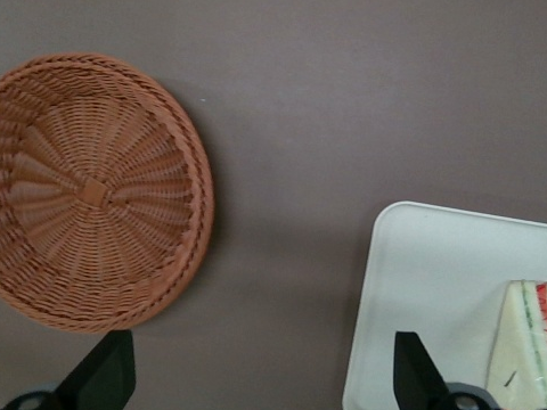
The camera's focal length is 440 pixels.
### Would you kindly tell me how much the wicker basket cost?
Sorry, I can't tell from the photo.

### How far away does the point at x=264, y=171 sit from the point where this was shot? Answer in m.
0.492 metres

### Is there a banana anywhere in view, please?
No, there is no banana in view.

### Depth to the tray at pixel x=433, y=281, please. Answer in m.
0.475 metres

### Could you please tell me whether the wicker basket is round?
Yes, the wicker basket is round.

